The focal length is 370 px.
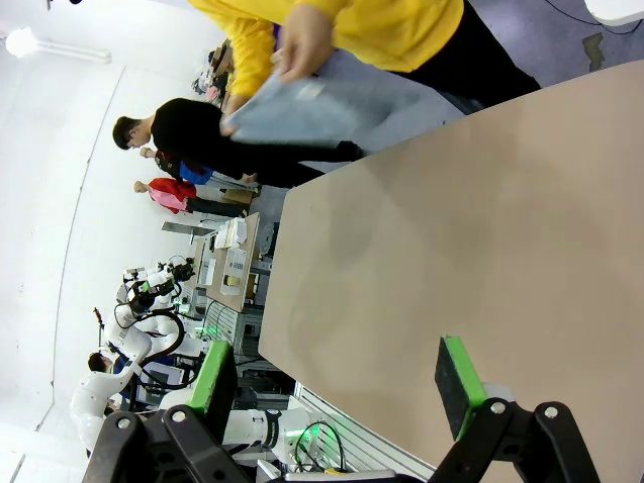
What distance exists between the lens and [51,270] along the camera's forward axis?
4.046 m

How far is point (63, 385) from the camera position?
3.922 meters

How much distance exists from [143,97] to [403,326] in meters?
5.510

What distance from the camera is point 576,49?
1.158 metres

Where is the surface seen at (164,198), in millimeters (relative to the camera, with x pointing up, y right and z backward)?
(594, -2165, -4707)

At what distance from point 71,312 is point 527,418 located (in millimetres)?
5409

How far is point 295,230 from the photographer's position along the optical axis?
3.870 feet

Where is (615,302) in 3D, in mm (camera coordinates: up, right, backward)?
(-69, 336, -321)

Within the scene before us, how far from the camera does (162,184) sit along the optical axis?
4.681 meters

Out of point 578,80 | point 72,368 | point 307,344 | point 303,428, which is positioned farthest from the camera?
point 72,368

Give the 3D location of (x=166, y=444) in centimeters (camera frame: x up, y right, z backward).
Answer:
(-5.8, -4.5, -8.8)

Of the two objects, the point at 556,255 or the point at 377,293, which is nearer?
the point at 556,255

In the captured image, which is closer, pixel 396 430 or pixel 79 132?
pixel 396 430

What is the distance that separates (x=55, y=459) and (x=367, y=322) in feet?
14.575

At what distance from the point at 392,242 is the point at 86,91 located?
5.619 meters

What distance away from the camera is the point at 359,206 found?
866mm

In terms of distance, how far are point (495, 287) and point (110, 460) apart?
0.513 metres

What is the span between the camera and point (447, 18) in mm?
684

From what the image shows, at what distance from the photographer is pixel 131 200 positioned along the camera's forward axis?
15.284 ft

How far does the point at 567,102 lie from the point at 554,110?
25mm

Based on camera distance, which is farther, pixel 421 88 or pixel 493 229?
pixel 421 88

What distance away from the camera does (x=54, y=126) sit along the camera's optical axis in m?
4.128

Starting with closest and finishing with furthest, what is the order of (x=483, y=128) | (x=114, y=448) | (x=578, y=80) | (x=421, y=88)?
(x=114, y=448) → (x=578, y=80) → (x=483, y=128) → (x=421, y=88)
